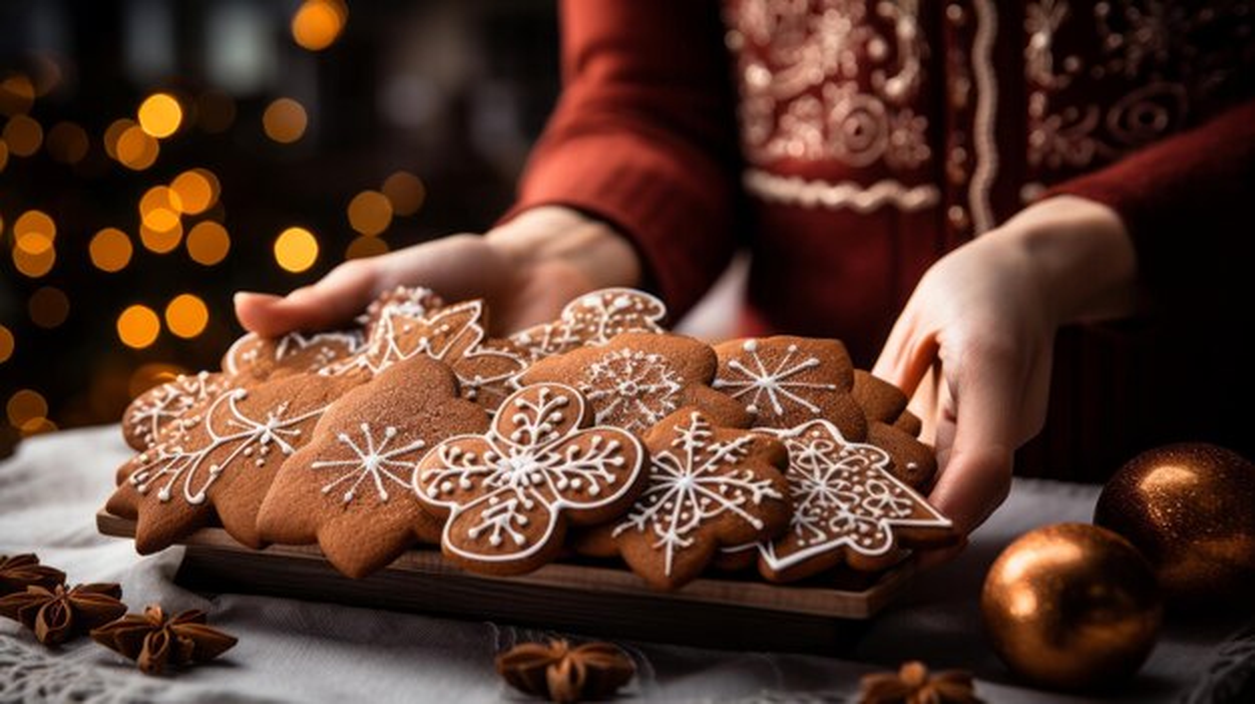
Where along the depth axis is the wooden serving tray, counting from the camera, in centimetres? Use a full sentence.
The camera depth at the wooden serving tray is 79.3 cm.
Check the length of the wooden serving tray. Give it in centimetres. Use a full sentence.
The estimated length of the wooden serving tray is 31.2 cm.
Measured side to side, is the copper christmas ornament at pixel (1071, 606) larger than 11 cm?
nope
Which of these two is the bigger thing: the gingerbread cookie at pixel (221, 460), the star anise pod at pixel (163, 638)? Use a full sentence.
When the gingerbread cookie at pixel (221, 460) is compared to the star anise pod at pixel (163, 638), the one with the greater longest dimension is the gingerbread cookie.
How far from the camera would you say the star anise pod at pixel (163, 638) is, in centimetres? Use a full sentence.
The star anise pod at pixel (163, 638) is at a depth of 78.0 cm.
